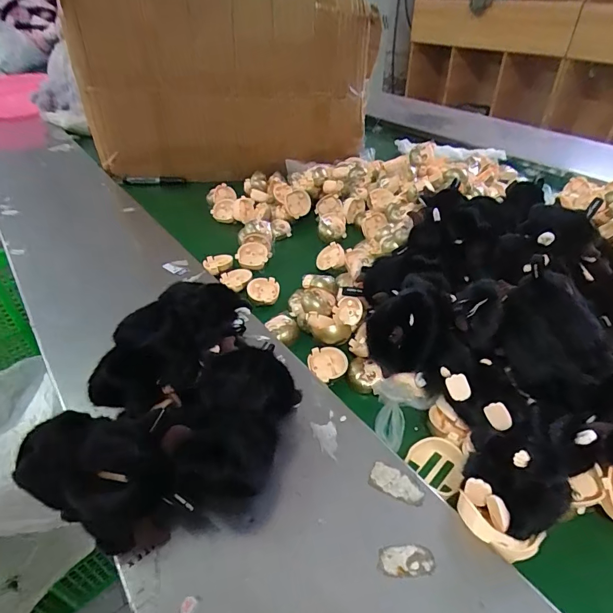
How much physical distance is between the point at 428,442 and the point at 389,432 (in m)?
0.04

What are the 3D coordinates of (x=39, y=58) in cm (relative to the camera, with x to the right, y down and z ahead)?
(-116.0, -108.0, 178.9)

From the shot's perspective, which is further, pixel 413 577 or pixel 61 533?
pixel 61 533

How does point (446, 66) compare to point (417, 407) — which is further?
point (446, 66)

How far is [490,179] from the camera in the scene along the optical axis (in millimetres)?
796

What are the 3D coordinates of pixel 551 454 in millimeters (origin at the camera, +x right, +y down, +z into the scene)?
(193, 116, 324)

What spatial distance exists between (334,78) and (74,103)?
734mm

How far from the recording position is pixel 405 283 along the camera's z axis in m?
0.49

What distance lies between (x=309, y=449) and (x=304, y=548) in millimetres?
86

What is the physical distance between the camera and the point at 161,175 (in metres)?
1.01

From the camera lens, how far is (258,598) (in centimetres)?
29.9

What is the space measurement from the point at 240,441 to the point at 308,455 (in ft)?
0.25

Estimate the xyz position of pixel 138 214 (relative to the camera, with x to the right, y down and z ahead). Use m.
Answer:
(-0.325, -0.178, 0.794)

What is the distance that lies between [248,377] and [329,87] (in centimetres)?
97.2

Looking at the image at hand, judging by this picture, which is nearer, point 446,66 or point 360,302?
point 360,302

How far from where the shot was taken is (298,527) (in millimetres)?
338

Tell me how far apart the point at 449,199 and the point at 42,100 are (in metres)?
1.15

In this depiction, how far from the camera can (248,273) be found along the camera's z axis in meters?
0.63

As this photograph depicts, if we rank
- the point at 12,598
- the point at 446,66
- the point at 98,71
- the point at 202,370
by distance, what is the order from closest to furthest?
1. the point at 202,370
2. the point at 12,598
3. the point at 98,71
4. the point at 446,66

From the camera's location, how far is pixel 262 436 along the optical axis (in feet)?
1.14

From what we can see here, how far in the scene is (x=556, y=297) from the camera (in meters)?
0.44

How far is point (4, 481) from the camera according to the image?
21.88 inches

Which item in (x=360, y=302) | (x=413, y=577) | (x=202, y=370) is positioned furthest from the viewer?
(x=360, y=302)
